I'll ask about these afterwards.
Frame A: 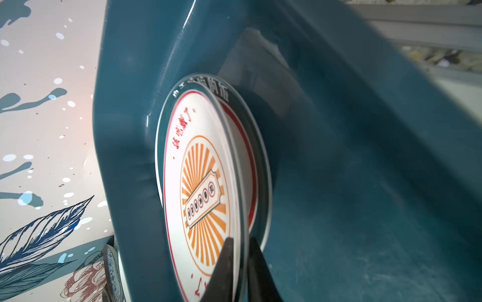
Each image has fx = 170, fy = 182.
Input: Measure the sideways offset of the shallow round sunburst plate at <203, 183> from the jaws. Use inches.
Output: left 1.3
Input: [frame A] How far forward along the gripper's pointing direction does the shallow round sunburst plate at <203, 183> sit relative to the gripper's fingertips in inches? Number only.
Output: 2.6
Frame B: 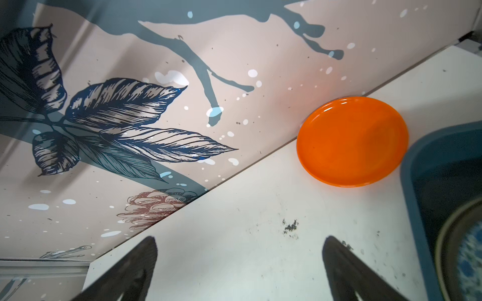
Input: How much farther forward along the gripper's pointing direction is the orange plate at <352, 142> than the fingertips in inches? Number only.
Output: 7.3
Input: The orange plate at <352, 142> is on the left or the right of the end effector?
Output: right
